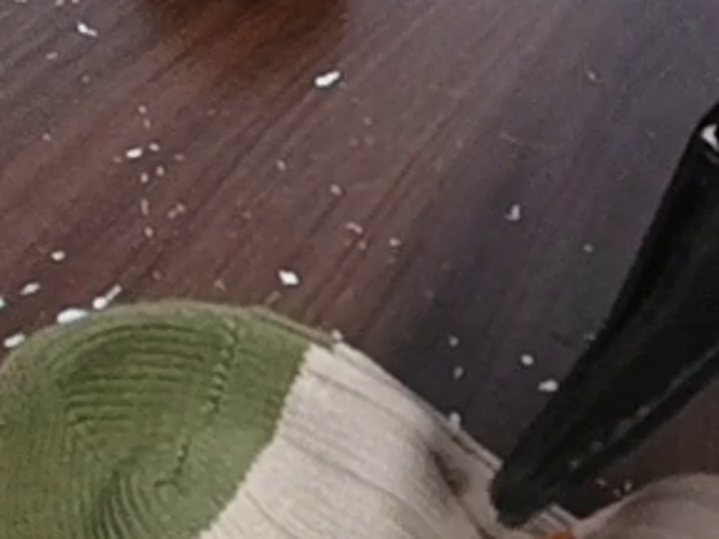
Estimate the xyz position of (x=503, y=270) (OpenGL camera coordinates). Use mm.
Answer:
(32, 0, -189)

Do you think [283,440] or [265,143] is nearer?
[283,440]

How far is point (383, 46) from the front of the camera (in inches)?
9.69

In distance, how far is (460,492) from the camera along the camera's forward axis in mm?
133

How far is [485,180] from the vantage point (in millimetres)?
210

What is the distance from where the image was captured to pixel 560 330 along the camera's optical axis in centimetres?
17.9

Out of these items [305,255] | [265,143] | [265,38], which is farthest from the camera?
[265,38]

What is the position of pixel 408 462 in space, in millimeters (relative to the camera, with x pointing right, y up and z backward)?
(8, -31, -133)

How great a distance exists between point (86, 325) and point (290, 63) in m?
0.128

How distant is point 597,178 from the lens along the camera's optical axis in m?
0.224

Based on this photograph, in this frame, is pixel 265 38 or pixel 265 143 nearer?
pixel 265 143

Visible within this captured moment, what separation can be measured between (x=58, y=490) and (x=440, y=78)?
16.7 cm

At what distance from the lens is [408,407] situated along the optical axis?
0.461ft

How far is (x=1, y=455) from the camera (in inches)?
4.21

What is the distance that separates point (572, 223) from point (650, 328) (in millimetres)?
120

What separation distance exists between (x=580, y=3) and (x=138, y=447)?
9.98 inches

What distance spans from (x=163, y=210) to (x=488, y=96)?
10.6 cm

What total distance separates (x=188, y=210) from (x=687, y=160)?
104 mm

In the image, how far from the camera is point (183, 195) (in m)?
0.182

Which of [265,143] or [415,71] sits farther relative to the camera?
[415,71]

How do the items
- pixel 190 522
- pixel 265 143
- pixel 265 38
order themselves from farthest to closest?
pixel 265 38
pixel 265 143
pixel 190 522

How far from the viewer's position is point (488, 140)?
0.223m

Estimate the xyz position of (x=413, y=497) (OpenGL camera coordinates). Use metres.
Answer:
(0.008, -0.036, -0.129)
